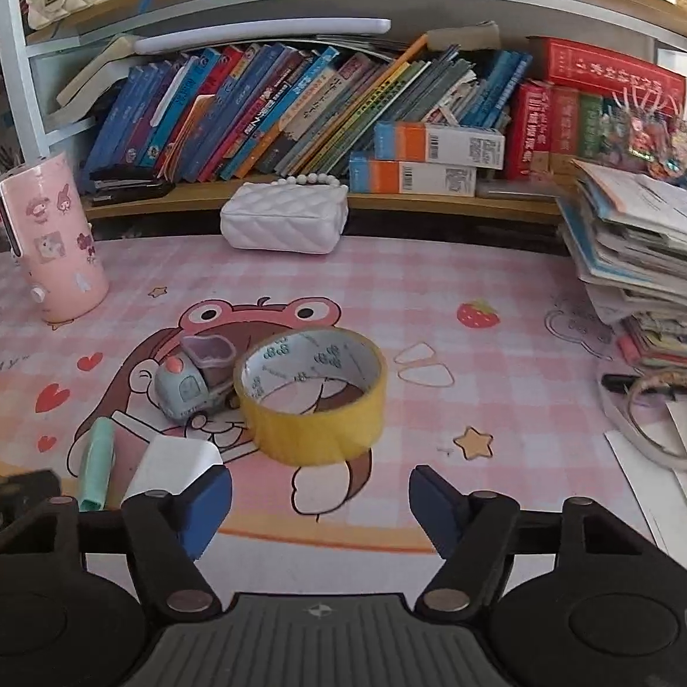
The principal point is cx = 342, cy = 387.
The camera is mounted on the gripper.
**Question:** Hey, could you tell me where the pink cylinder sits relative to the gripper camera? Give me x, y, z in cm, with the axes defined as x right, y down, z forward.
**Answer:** -24.8, -13.1, 33.1

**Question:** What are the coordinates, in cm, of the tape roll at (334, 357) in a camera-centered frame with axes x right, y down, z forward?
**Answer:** 1.1, -0.9, 29.3

